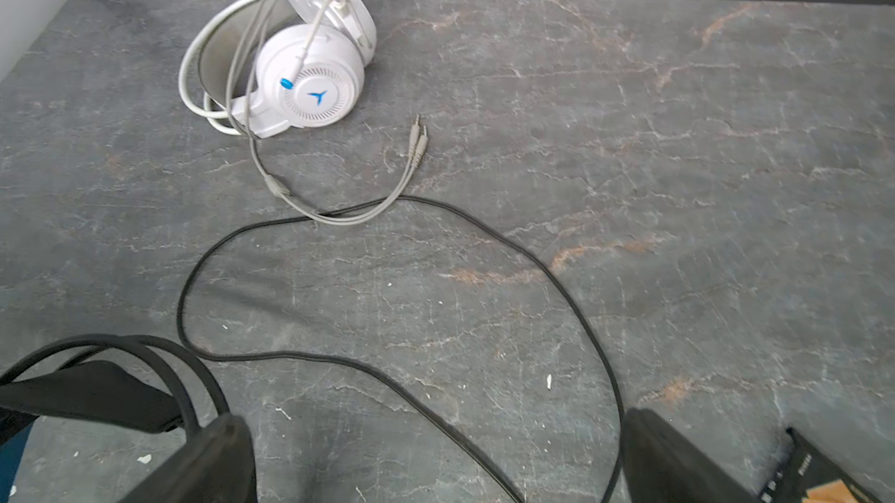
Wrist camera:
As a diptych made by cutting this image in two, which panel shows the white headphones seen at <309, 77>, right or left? Left.
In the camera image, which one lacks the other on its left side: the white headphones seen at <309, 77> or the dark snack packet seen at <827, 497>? The white headphones.
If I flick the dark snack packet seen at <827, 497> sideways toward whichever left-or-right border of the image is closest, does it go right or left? Right.
